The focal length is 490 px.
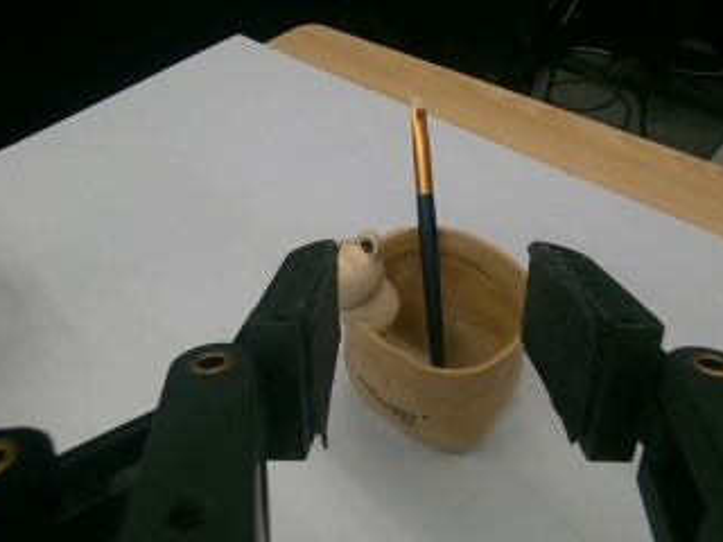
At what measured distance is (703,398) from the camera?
0.058 meters

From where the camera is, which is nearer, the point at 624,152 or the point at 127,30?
the point at 624,152

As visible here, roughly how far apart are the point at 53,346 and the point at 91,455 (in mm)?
278

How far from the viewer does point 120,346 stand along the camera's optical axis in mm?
294

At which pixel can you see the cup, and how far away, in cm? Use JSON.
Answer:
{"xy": [437, 396], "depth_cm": 18.3}

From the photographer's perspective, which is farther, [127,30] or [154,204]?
[127,30]

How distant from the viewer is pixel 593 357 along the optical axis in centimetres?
7.3

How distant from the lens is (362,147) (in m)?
0.391

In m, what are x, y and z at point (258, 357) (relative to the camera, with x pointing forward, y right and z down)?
(0.076, -0.015, 0.013)

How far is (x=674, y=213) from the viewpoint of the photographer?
333 mm

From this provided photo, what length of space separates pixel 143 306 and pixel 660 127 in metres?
1.617

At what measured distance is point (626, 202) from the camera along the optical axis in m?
0.318

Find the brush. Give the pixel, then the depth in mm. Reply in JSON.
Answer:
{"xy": [428, 226], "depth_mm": 195}

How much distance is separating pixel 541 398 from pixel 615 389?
0.593 ft

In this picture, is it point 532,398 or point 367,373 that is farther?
point 532,398

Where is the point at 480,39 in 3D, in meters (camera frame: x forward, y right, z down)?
(1.500, 0.370, -0.721)

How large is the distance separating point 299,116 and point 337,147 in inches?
2.38

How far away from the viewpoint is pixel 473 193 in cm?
34.3

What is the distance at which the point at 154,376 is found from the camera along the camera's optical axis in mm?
279
